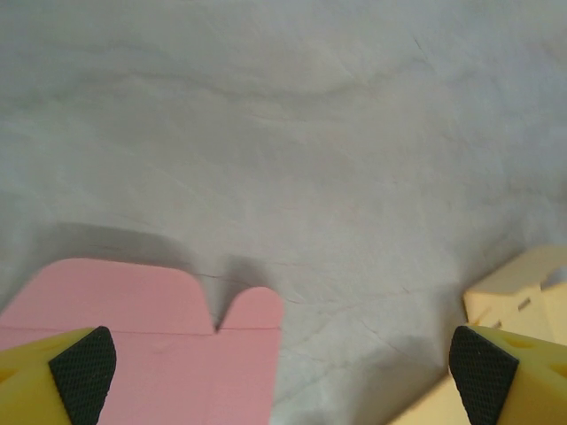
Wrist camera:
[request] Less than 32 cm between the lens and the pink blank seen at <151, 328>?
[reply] yep
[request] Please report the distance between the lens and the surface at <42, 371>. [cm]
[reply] 6.7 cm
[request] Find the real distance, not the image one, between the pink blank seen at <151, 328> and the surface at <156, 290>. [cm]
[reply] 2.2 cm
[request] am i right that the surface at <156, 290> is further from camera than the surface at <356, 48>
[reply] nope
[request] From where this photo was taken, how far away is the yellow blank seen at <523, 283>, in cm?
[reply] 26.2 cm
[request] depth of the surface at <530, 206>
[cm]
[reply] 32.7 cm
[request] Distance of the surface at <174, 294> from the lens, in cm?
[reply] 16.8 cm
